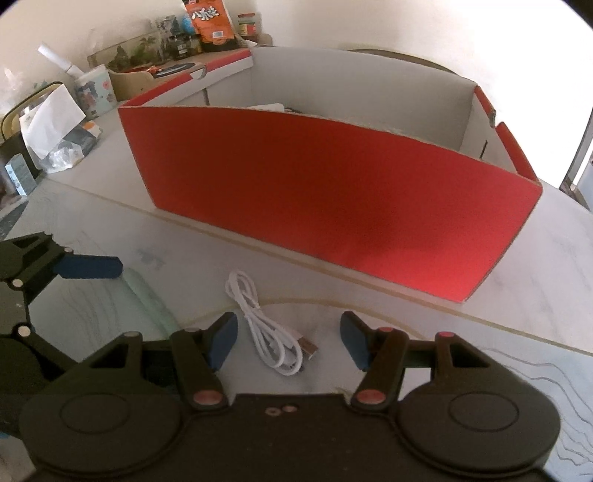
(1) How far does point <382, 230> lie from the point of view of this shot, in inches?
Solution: 5.8 in
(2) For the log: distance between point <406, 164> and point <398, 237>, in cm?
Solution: 4.8 cm
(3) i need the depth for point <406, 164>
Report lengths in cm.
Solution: 11.0 cm
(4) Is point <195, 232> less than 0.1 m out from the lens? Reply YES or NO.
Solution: NO
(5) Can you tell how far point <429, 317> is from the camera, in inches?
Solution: 6.4 in
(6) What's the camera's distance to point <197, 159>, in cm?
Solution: 16.4 cm
